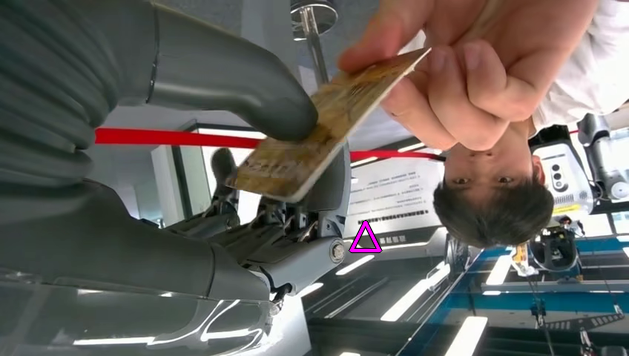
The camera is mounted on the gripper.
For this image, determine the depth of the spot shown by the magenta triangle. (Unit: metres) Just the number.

8.07

